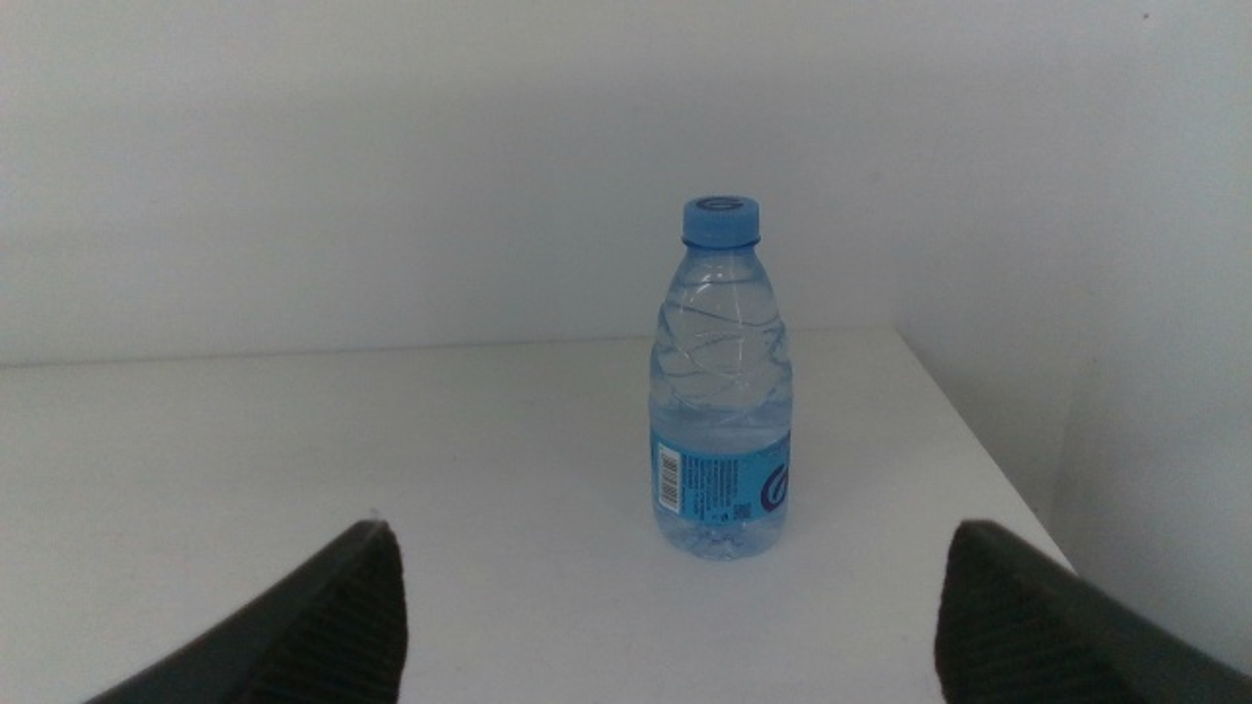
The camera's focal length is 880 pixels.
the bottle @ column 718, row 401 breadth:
2.5 inches
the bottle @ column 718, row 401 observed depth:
15.4 inches
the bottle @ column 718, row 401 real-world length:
6.7 inches
